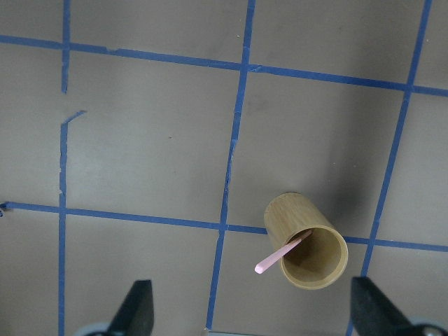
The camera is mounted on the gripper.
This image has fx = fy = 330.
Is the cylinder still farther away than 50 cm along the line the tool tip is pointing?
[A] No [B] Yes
[A]
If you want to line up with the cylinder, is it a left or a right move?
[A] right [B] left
[A]
